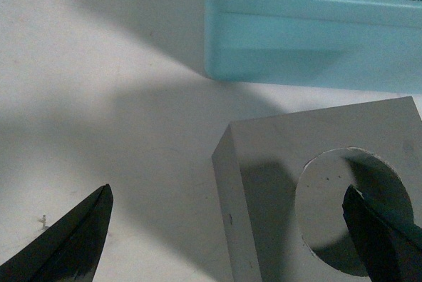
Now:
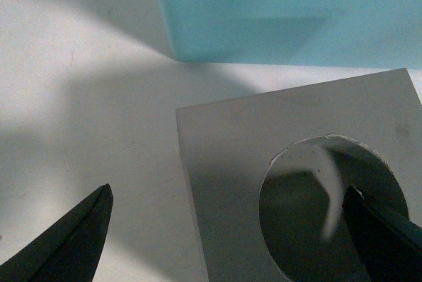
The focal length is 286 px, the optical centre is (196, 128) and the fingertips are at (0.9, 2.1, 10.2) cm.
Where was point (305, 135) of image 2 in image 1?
[331, 146]
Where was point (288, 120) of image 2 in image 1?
[317, 134]
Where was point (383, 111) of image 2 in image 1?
[393, 130]
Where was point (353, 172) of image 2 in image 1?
[367, 178]
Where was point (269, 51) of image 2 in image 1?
[291, 75]
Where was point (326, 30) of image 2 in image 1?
[342, 61]
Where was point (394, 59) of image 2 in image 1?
[394, 85]
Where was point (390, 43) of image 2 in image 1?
[393, 73]
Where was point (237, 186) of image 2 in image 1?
[278, 186]
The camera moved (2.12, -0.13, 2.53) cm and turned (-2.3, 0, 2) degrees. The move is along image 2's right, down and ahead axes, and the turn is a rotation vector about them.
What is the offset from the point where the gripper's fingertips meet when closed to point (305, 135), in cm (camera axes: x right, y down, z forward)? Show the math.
Same point in image 1: (331, 146)
Lens distortion: small
Corrected for the turn = (331, 146) rotated by (2.3, 0, -2) degrees = (331, 130)
Shift in x = 331 - 305 = 26 px
Pixels from centre = 331 - 196 = 135 px
Depth = (focal length * move right - pixels from centre * move ahead) / shift = (286 * 2.12 - 135 * 2.53) / 26 = (606.32 - 341.55) / 26 = 264.77 / 26 = 10.2 cm
Right of the camera = (x - centre x) * depth / focal length = (305 - 196) * 10.2 / 286 = 3.9 cm
Down from the camera = (y - centre y) * depth / focal length = (135 - 128) * 10.2 / 286 = 0.2 cm
From the fingertips = (right, down, depth) - fingertips = (3.9, 0.2, 10.2) - (0.9, 2.1, 10.2) = (3.0, -1.9, 0.0) cm
Between the fingers? maybe
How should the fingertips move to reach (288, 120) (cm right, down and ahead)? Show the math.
Same point in image 1: (317, 134)
Lens distortion: small
Corrected for the turn = (317, 134) rotated by (2.3, 0, -2) degrees = (317, 118)
Shift in x = 317 - 288 = 29 px
Pixels from centre = 317 - 196 = 121 px
Depth = (focal length * move right - pixels from centre * move ahead) / shift = (286 * 2.12 - 121 * 2.53) / 29 = (606.32 - 306.13) / 29 = 300.19 / 29 = 10.4 cm
Right of the camera = (x - centre x) * depth / focal length = (288 - 196) * 10.4 / 286 = 3.3 cm
Down from the camera = (y - centre y) * depth / focal length = (120 - 128) * 10.4 / 286 = -0.3 cm
From the fingertips = (right, down, depth) - fingertips = (3.3, -0.3, 10.4) - (0.9, 2.1, 10.2) = (2.4, -2.4, 0.2) cm
Between the fingers? no
